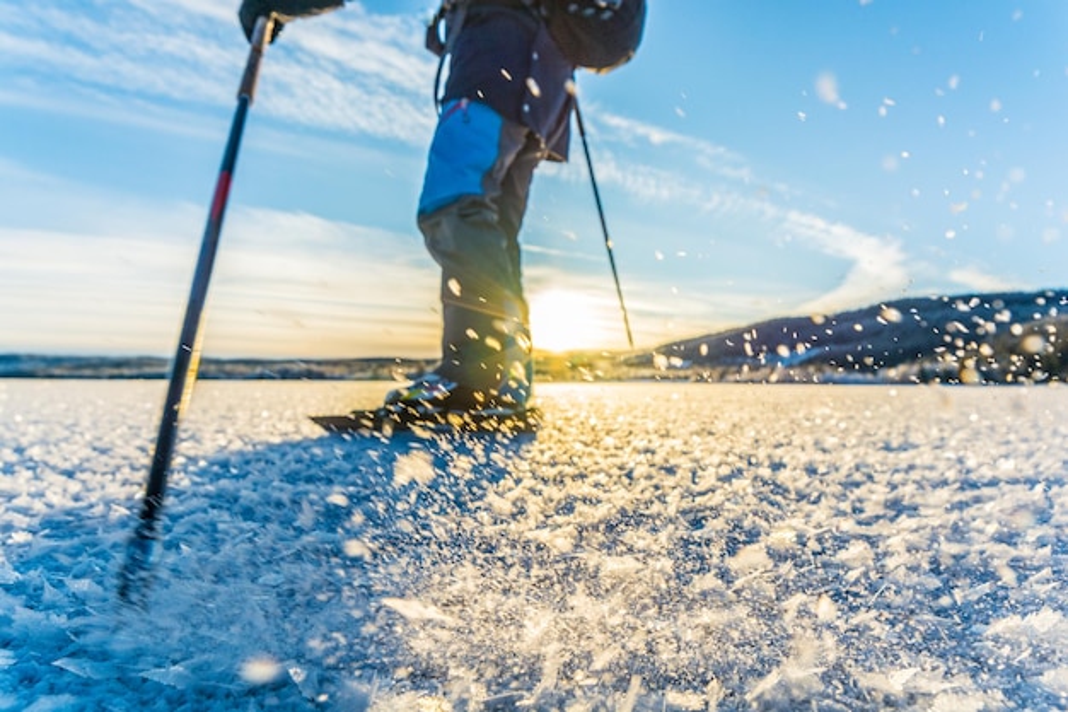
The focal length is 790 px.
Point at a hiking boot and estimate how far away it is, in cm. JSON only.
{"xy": [435, 396], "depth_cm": 228.9}
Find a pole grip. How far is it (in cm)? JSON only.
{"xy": [256, 55], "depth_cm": 159.9}
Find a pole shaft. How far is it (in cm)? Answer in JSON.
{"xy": [200, 294], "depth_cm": 137.5}
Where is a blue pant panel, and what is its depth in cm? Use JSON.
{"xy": [461, 154], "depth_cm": 227.6}
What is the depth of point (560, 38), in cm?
251.0
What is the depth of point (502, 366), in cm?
243.3
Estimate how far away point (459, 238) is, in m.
2.29
